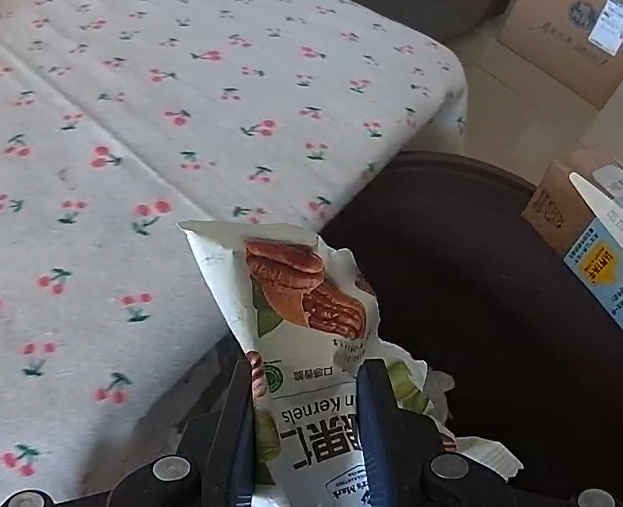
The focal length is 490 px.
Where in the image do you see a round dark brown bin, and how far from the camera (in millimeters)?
(494, 318), 369 millimeters

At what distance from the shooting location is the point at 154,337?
0.524 feet

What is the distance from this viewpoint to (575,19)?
0.95 meters

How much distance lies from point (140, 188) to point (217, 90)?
0.08 metres

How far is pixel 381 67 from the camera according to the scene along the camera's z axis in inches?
11.82

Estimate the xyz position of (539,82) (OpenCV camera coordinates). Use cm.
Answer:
(56.0, -41.8, 105.1)

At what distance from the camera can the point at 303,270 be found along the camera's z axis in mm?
130

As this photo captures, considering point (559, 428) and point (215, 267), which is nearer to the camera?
point (215, 267)

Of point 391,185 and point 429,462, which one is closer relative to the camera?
point 429,462

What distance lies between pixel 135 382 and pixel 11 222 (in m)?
0.09

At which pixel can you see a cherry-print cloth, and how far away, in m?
(9,207), 0.177 m

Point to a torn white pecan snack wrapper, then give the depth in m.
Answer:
[303,286], 0.129 m

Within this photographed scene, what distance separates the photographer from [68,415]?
0.14 m

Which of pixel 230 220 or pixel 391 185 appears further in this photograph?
pixel 391 185

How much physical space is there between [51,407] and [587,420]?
0.32m

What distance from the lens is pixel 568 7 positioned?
945mm

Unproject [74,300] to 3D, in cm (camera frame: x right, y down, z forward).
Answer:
(-8.5, 1.7, 16.0)

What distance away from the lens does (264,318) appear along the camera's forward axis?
120 millimetres

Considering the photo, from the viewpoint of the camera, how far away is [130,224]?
185 mm

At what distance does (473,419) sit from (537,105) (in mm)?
820
